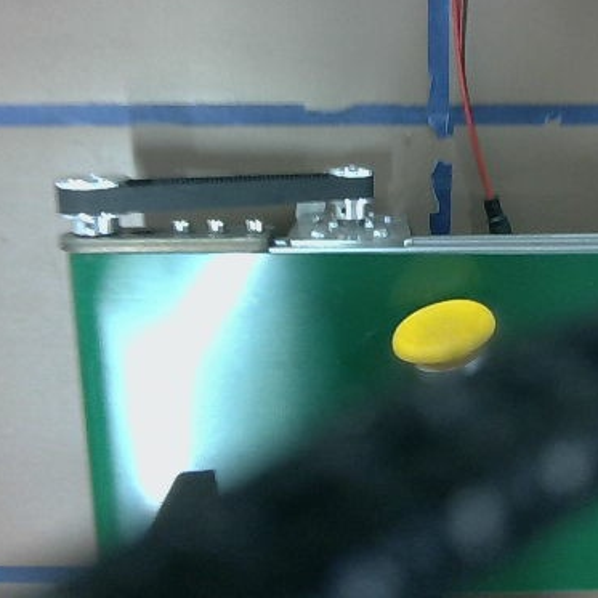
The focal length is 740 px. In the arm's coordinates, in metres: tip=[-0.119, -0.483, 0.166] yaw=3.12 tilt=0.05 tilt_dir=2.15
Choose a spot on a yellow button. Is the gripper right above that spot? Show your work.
Yellow button: at (444, 334)
Going straight down, the gripper lands at: (404, 311)
Gap right in the image ≈ 0.016 m
Gap up in the image ≈ -0.009 m
Image right, in the arm's axes = (cos(yaw), sin(yaw)) = (cos(3.12), sin(3.12)) = (-1.000, 0.022)
Image up, in the arm's axes = (-sin(yaw), cos(yaw)) = (-0.022, -1.000)
Move = gap right × image right + gap up × image up = 0.016 × (-1.000, 0.022) + (-0.009) × (-0.022, -1.000) = (-0.016, 0.009) m
Goal = tip + move = (-0.119, -0.483) + (-0.016, 0.009) = (-0.135, -0.474) m
Length of the move = √((-0.016)² + 0.009²) = 0.018 m
Lined up (within 0.02 m)? 0.018 < 0.02, so yes
